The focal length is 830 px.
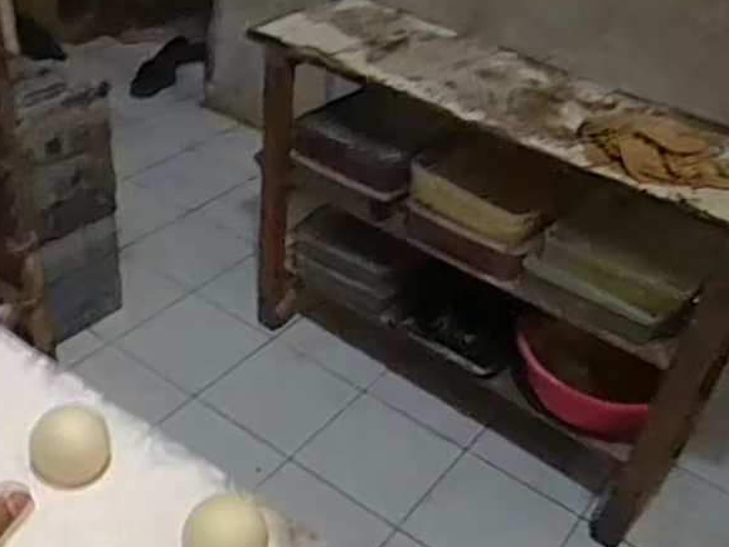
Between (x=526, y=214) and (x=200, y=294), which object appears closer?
(x=526, y=214)

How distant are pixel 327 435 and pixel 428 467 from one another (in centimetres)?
24.0

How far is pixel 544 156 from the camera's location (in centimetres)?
147.6

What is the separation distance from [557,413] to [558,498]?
0.243 metres

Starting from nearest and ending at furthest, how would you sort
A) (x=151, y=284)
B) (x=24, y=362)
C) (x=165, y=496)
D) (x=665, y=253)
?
1. (x=165, y=496)
2. (x=24, y=362)
3. (x=665, y=253)
4. (x=151, y=284)

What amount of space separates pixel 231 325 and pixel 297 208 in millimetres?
391

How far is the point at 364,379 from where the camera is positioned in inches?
80.23

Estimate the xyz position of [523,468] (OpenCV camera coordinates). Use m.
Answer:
(0.365, 0.453, 1.901)

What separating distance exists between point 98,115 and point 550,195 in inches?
40.29

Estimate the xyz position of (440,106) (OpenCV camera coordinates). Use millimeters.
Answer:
(140, -309, 1584)

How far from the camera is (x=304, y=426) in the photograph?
200.2 centimetres

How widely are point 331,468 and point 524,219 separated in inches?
28.02

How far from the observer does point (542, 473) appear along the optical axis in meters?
1.885

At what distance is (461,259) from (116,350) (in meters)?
0.952

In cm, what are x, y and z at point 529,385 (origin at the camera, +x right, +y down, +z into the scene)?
(35.0, 24.1, 176.9)

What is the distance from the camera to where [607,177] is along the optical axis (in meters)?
1.409

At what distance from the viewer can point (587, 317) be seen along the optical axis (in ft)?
5.265

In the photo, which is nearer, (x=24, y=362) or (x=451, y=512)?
(x=24, y=362)

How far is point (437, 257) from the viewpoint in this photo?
1.798 meters

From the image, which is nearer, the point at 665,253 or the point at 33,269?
the point at 665,253

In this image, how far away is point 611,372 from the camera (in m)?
1.636

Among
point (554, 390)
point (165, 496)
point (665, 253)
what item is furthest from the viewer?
point (554, 390)

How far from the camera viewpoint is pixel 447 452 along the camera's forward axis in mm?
1908
